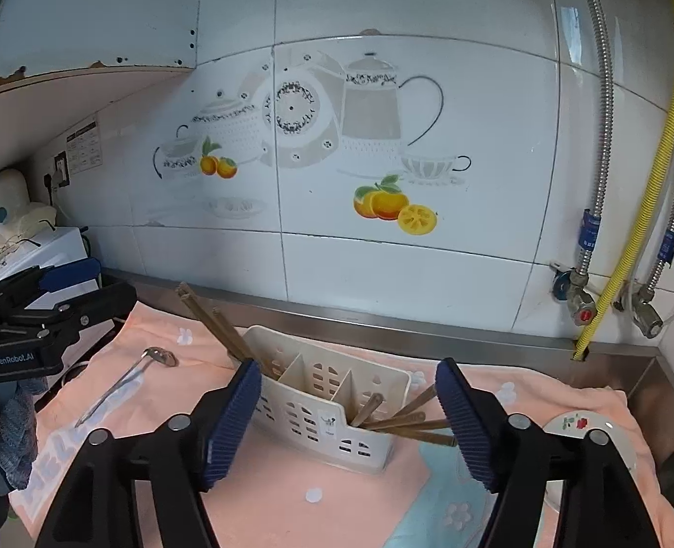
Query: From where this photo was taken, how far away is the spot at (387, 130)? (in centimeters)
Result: 30.2 cm
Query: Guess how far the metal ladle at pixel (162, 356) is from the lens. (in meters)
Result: 0.452 m
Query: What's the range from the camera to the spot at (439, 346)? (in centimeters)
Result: 38.2 cm
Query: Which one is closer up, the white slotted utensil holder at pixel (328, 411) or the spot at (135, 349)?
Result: the white slotted utensil holder at pixel (328, 411)
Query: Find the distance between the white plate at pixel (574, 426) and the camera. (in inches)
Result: 11.8 in
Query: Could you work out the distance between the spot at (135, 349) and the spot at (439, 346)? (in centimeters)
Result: 54.0 cm
